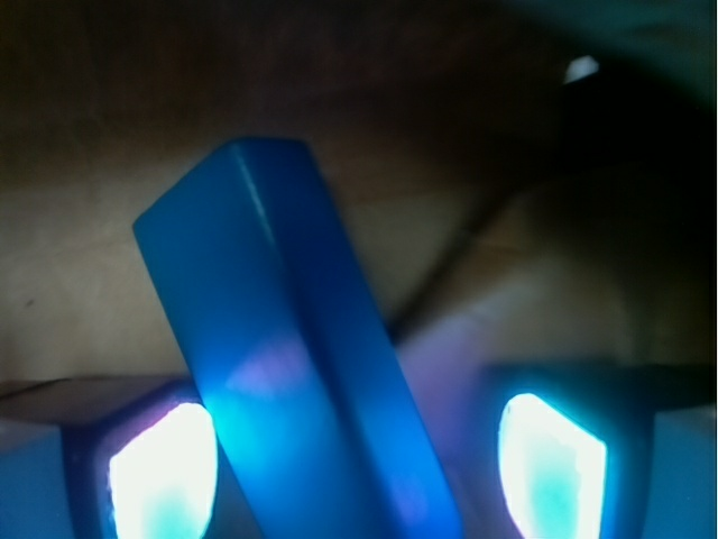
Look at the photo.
Question: How far away does pixel (504,273) sit from the point where this was shot? [inches] Leave out the unit.
Answer: 3.8

Question: Depth estimate for pixel (497,238), please. [inches] Leave out the unit.
Answer: 3.8

Question: Now find how far pixel (398,155) is from pixel (502,247). [inches] Leave out the unit.
Answer: 1.5

Question: Looking at this photo, what's the depth of pixel (502,247)? [inches] Leave out the unit.
Answer: 3.8

Question: How far would I have to move to get from pixel (81,192) to pixel (507,275) in a straight line? [inches] Leave out the unit.
Answer: 4.7

